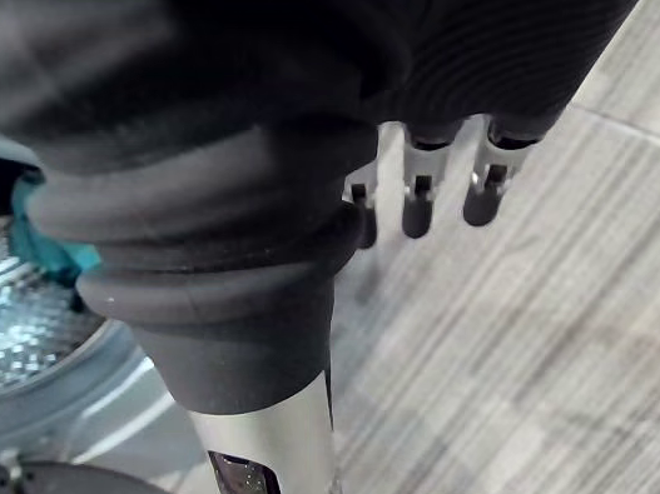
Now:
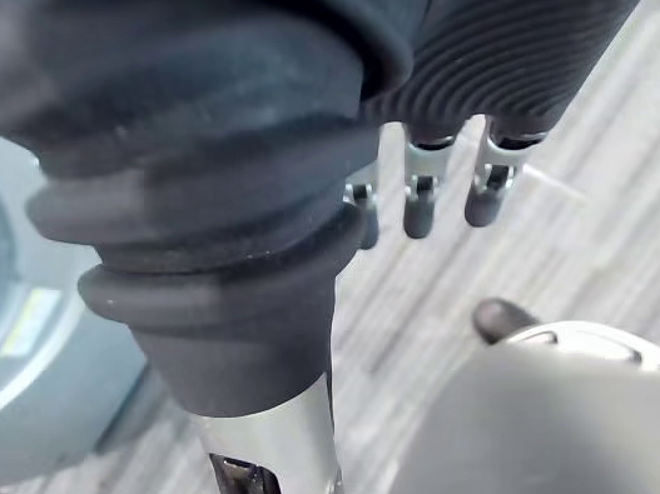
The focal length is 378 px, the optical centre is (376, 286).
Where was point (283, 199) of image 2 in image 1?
on the gripper
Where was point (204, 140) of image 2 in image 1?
on the gripper
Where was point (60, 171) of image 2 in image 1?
on the gripper
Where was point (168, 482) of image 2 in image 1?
hidden
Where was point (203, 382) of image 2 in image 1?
on the gripper
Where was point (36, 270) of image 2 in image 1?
hidden
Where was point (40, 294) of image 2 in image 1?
hidden
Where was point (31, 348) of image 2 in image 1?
hidden
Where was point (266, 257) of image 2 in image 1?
on the gripper
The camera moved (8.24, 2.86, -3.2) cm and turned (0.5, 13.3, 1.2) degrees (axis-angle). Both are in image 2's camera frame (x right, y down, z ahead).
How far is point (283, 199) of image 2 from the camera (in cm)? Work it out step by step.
Match in image 1: it moves with the camera, so can't triangulate
Estimated depth ≈ 5.1 cm
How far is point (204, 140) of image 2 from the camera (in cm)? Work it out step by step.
Match in image 1: it moves with the camera, so can't triangulate
Estimated depth ≈ 4.3 cm
